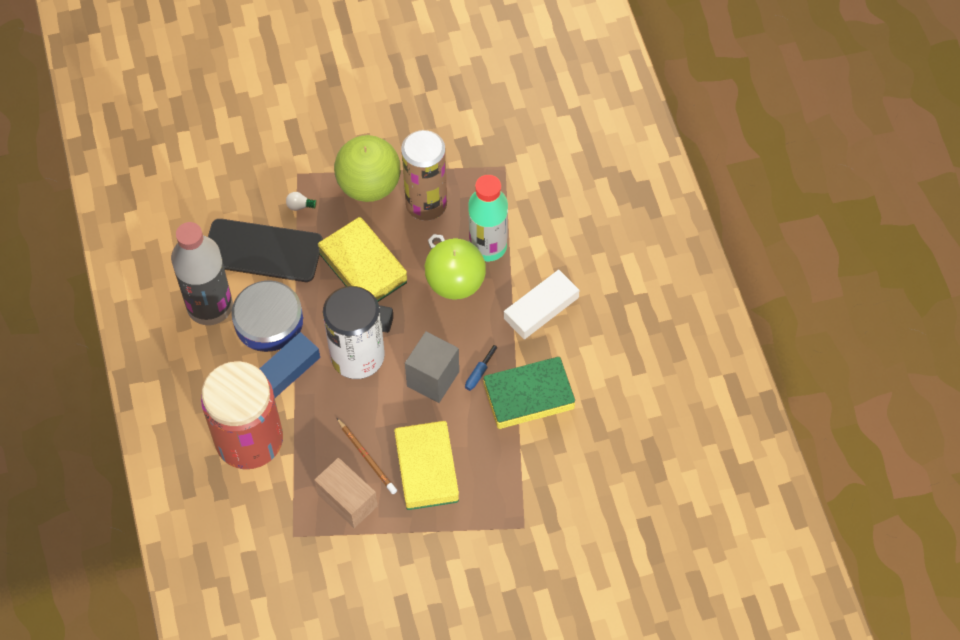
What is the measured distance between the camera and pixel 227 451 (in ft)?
6.728

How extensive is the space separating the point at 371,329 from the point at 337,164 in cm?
27.2

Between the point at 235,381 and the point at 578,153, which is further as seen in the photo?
the point at 578,153

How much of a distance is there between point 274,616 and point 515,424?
1.192 ft

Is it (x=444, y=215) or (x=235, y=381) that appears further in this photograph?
(x=444, y=215)

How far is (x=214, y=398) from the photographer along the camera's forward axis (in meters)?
1.988

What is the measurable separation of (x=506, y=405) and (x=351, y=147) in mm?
387

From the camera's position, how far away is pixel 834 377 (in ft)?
10.111

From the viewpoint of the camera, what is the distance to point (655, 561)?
80.30 inches

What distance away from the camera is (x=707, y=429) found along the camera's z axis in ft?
6.944

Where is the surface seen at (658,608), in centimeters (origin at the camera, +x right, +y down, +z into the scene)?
(20.3, 32.8, 201.3)

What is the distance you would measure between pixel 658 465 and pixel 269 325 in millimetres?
496

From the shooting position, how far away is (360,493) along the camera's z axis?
2032mm

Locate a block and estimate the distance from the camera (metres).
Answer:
[432, 367], 2.083 metres

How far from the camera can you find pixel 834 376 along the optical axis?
10.114ft

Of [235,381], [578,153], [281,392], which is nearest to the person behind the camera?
[235,381]

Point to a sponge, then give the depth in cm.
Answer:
(529,392), 211.3 cm

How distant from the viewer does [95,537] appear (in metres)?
2.949

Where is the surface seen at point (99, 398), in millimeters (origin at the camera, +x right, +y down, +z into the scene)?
(-658, 136, 3068)
